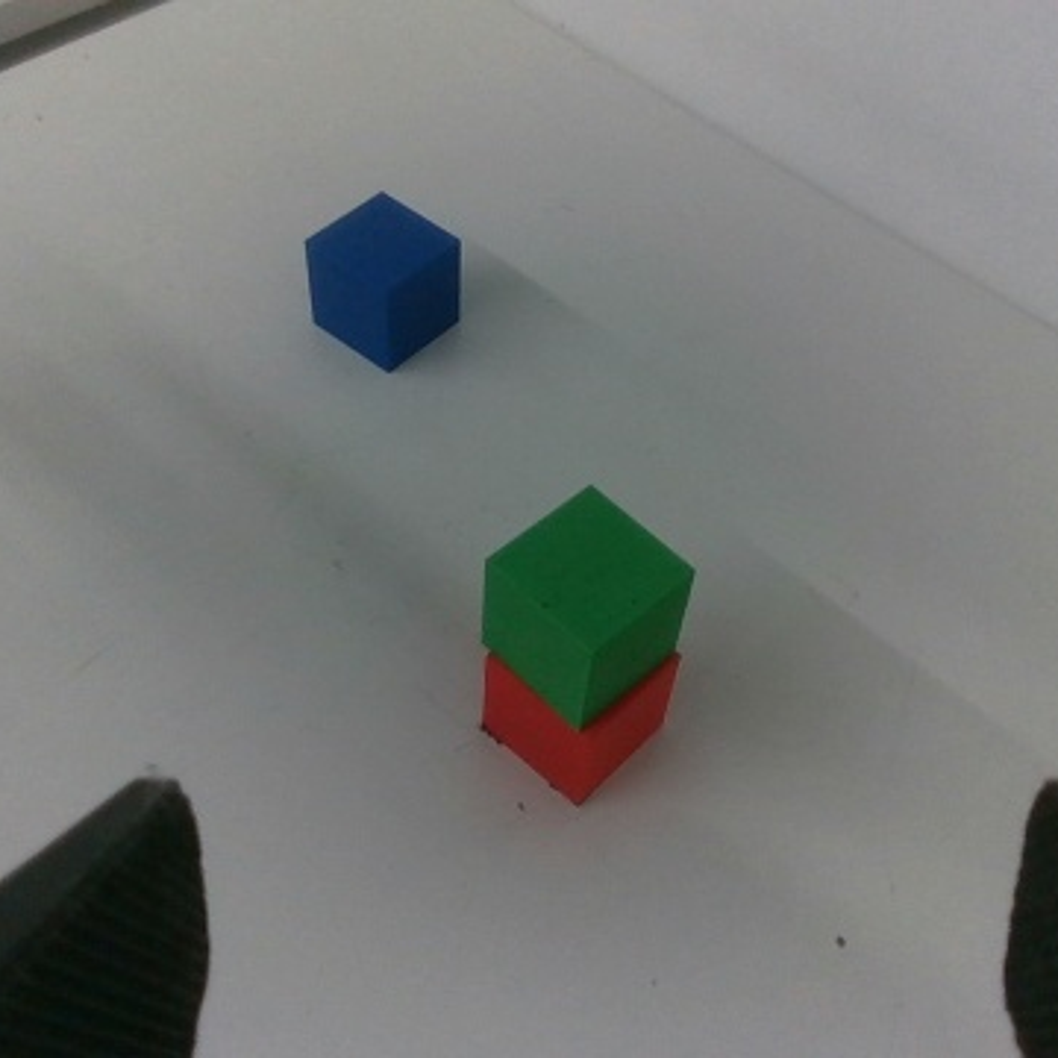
gripper aperture needed for the blue cube at column 383, row 254? Answer: 0.075 m
The green cube at column 586, row 583 width? Answer: About 0.067 m across.
Hey, which is nearer the camera, the blue cube at column 383, row 254 or the green cube at column 586, row 583? Answer: The closer one is the green cube.
Give the depth of the small matte bright-red cube at column 574, row 753 relative to the camera. Answer: I'd estimate 0.474 m.
